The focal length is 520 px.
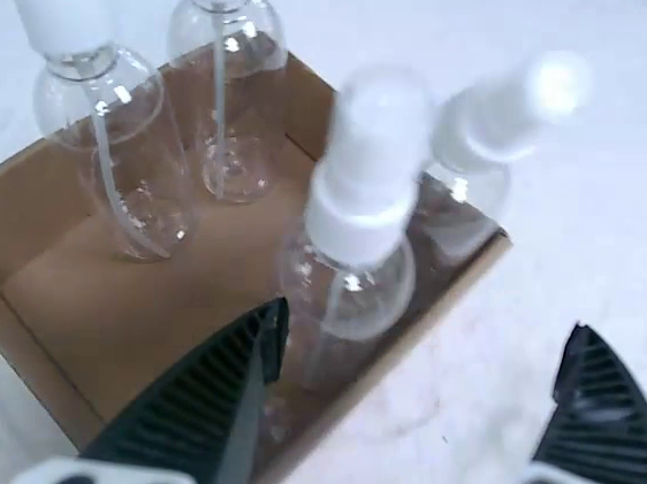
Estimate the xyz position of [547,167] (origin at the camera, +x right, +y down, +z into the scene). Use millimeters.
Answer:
(121, -40, 286)

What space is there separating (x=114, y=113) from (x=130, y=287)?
4.09 inches

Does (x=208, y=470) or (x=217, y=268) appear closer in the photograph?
(x=208, y=470)

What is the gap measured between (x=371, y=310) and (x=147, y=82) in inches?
3.90

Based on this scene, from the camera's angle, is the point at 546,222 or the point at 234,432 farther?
the point at 546,222

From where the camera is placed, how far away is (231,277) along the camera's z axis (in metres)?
0.244

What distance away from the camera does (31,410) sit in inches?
8.48

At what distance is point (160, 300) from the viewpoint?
23.7 centimetres

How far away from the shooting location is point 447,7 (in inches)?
13.47

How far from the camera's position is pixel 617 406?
92 mm

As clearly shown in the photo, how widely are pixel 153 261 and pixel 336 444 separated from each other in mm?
117

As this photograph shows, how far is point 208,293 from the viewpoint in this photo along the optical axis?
240mm

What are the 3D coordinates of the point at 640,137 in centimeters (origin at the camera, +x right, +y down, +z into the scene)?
(17.9, -5.9, 30.0)

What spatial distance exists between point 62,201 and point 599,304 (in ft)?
0.831

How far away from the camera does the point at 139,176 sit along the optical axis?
0.187 metres

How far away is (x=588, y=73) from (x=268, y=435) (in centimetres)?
27.9

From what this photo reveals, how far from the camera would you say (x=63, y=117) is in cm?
15.4

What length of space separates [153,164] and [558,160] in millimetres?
215

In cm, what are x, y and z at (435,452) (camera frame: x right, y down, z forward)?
(4.6, 8.7, 21.6)

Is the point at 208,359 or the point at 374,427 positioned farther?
the point at 374,427

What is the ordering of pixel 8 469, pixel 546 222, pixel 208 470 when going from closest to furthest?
1. pixel 208 470
2. pixel 8 469
3. pixel 546 222

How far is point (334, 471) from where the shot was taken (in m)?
0.210

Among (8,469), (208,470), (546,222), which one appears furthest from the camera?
(546,222)
